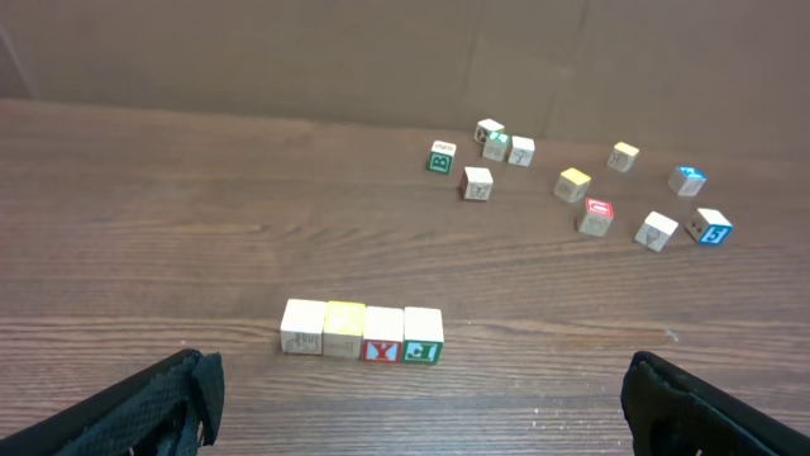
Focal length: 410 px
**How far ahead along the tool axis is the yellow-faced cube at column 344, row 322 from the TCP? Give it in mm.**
176 mm

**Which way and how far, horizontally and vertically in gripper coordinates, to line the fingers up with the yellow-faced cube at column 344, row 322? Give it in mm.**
Left 46 mm; down 127 mm

